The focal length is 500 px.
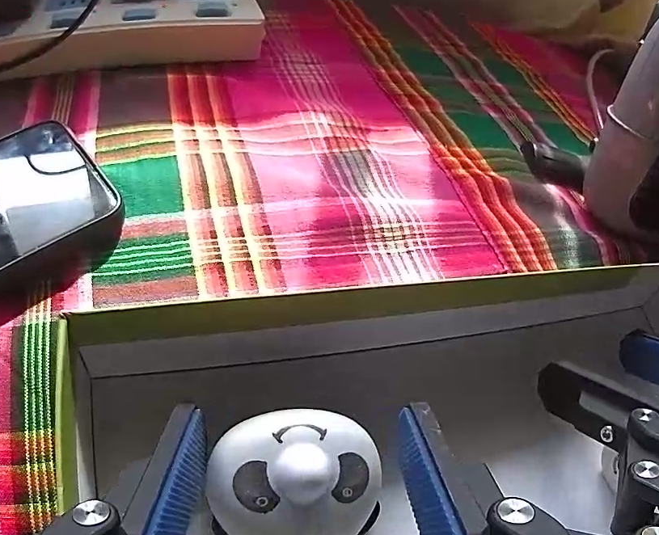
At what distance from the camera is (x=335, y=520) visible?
0.367ft

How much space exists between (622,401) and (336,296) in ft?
0.297

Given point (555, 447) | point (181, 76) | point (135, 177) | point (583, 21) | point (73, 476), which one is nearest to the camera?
point (73, 476)

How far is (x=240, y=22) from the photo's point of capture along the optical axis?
0.247m

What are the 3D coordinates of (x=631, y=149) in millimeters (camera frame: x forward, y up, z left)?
(206, 58, -147)

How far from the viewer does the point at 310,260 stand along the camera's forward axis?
180mm

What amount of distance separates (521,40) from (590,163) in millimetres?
247

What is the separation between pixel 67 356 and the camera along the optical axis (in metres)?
0.104

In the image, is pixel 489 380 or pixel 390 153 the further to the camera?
pixel 390 153

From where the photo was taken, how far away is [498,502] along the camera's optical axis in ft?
0.249

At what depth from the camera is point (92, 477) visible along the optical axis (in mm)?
111

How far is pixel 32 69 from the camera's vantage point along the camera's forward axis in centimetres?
21.9

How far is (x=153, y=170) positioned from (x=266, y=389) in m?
0.105

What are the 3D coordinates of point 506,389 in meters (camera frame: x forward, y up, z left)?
(0.163, -0.042, -0.062)

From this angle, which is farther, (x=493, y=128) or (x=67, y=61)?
(x=493, y=128)

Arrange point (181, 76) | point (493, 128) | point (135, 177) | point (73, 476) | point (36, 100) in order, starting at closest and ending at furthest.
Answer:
1. point (73, 476)
2. point (135, 177)
3. point (36, 100)
4. point (181, 76)
5. point (493, 128)

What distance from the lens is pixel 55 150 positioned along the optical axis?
17.5 centimetres

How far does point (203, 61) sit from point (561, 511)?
0.271 metres

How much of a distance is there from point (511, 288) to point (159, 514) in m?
0.123

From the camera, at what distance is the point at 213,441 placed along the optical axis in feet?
0.428

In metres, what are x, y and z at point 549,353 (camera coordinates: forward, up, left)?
(0.177, -0.032, -0.085)

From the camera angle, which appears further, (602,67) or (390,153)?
(602,67)

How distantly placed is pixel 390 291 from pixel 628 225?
17.5 centimetres
